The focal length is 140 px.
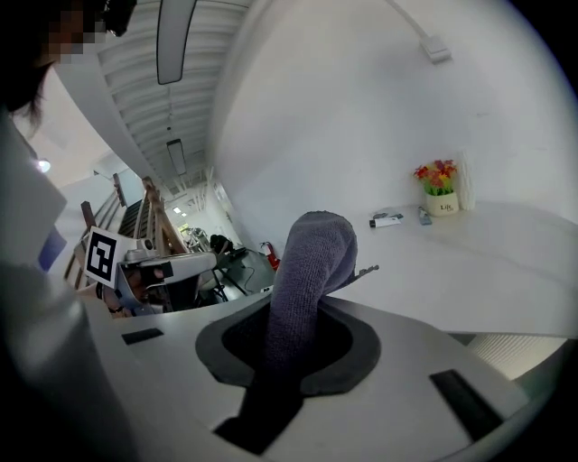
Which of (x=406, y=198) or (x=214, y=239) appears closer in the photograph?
(x=406, y=198)

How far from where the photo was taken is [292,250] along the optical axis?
0.332ft

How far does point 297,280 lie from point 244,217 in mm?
2507

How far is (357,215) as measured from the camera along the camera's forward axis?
2.478ft

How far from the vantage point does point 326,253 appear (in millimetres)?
100

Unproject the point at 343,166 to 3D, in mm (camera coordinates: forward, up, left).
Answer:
(671, 327, -285)

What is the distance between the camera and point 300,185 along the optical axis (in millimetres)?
992

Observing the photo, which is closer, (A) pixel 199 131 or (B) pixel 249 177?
(B) pixel 249 177

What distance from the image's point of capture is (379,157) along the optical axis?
512mm

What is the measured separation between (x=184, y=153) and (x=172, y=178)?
3.038 feet

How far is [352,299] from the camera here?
0.952ft

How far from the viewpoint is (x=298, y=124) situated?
0.717 m

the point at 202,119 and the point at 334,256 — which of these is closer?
the point at 334,256

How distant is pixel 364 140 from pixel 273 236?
5.161 feet

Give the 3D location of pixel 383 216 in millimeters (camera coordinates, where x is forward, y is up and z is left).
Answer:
(551, 52, -422)

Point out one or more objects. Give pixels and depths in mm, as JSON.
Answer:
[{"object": "dark blue-grey cloth", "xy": [307, 280], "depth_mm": 84}]

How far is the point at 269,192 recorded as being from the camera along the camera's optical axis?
1.371m

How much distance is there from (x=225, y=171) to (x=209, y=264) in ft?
7.630
